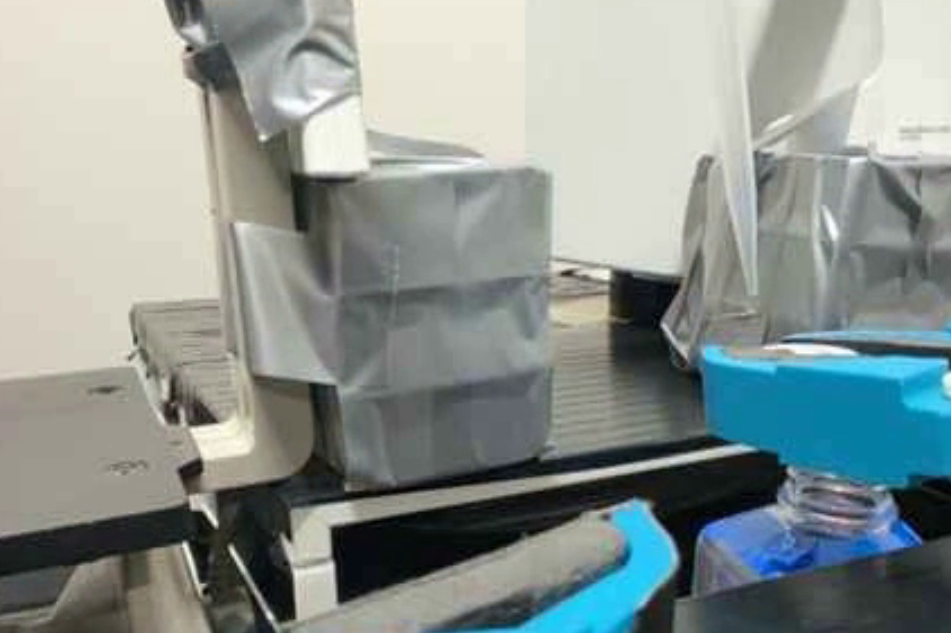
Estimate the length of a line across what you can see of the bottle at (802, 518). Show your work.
Physical size: about 7.2 cm
Edges: (698, 543), (893, 498)
Apparent size = sqrt((893 - 698)^2 + (543 - 498)^2) = 200 px
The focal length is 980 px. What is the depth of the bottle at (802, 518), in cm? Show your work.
Distance from the camera = focal length * physical size / apparent size = 980 * 7.2 / 200 = 35.3 cm
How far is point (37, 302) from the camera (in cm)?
102.0
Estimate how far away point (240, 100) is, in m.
0.322
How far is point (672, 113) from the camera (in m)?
0.598
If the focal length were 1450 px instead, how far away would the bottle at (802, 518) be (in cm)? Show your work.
Distance from the camera = focal length * physical size / apparent size = 1450 * 7.2 / 200 = 52.2 cm
